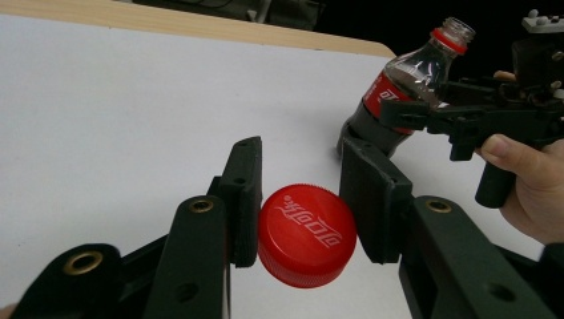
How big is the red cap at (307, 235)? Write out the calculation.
True size ≈ 3.2 cm
Edges: (307, 184), (307, 287)
Apparent size = 287 − 184 = 103 px
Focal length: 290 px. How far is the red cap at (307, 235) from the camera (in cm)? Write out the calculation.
Depth = focal length × true size ÷ apparent size = 290 × 3.2 ÷ 103 = 9.0 cm
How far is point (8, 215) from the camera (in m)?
0.182
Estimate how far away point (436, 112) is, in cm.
21.9
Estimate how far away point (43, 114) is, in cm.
23.1
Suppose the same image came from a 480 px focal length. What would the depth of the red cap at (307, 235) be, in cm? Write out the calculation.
Depth = focal length × true size ÷ apparent size = 480 × 3.2 ÷ 103 = 14.9 cm
